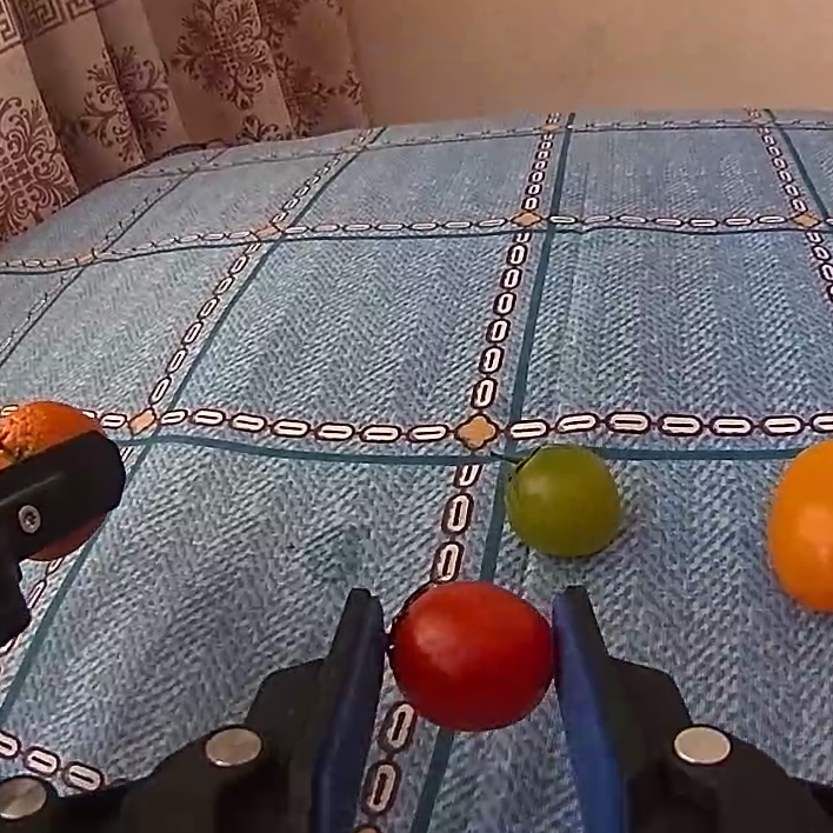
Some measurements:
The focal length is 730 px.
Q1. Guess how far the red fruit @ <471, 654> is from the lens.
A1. ~108mm

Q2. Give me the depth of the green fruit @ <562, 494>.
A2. ~176mm

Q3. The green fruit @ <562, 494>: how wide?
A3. ~28mm

